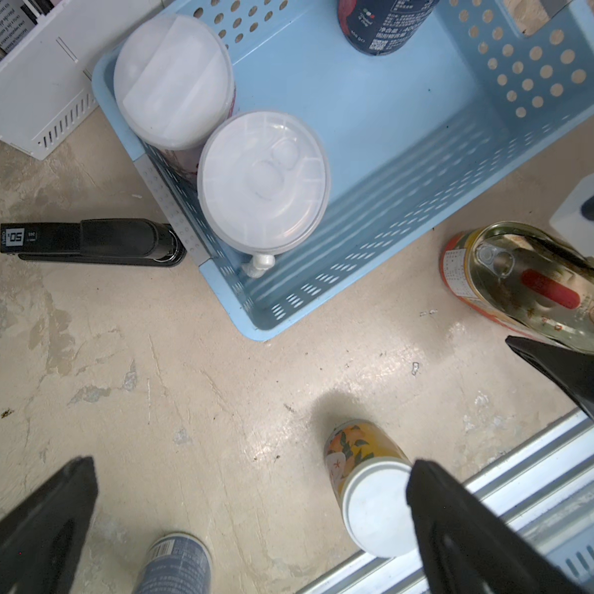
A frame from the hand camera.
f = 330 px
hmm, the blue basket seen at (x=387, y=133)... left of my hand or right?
Right.
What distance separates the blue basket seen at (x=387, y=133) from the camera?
294 mm.
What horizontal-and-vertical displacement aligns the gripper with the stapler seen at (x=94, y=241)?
Left 122 mm, then up 4 mm.
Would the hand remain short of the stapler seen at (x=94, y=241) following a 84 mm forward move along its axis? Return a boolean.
True
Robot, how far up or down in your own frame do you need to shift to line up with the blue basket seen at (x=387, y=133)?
Up 70 mm.
